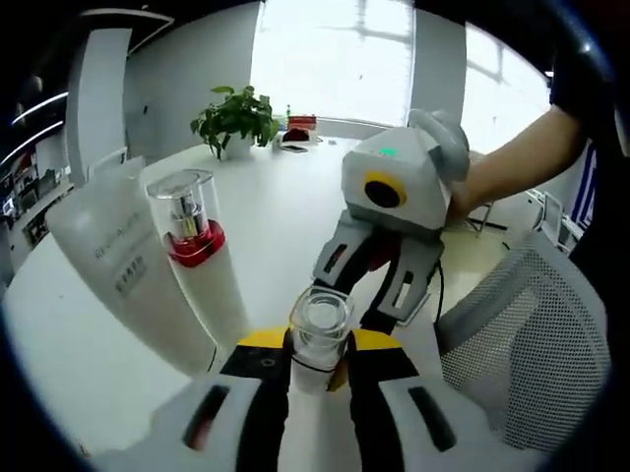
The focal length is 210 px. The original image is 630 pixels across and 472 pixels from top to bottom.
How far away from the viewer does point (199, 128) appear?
707 mm

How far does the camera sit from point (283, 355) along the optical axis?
0.269 feet

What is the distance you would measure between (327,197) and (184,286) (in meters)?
0.43

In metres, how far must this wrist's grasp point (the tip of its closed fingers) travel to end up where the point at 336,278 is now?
0.04

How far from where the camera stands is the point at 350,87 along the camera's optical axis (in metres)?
1.81

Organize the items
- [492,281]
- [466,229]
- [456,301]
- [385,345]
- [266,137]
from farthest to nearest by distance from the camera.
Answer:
[466,229] > [456,301] > [266,137] > [492,281] > [385,345]

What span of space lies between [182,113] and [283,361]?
9.979 feet

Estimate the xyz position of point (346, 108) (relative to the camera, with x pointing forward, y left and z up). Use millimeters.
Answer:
(1962, -284, 1382)

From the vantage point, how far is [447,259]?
1603 mm

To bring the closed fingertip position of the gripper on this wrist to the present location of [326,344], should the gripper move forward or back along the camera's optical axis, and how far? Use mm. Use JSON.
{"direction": "back", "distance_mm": 23}

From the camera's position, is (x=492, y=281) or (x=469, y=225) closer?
(x=492, y=281)

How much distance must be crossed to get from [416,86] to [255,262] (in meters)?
2.40

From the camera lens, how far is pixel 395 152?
104 mm

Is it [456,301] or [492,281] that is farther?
[456,301]

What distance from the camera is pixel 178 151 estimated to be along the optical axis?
7.243ft

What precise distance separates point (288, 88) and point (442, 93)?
1.72 m

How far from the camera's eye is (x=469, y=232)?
205.2cm

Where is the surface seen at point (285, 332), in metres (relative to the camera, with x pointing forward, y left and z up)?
(0.107, 0.019, -0.055)

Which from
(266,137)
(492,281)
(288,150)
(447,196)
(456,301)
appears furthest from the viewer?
(456,301)

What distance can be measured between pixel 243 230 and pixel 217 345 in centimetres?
24.1

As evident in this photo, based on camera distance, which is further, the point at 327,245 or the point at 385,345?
the point at 327,245

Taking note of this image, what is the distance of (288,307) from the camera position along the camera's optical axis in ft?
0.76

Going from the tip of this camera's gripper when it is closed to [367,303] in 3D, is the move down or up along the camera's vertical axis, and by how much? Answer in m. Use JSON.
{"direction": "down", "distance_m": 0.034}

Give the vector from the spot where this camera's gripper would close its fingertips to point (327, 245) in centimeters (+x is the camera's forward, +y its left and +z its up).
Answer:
(4.3, -0.8, 4.2)

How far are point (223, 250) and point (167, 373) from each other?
158 millimetres

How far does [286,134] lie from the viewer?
49.97 inches

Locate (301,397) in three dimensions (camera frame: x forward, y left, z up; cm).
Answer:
(14.4, 1.6, -14.6)
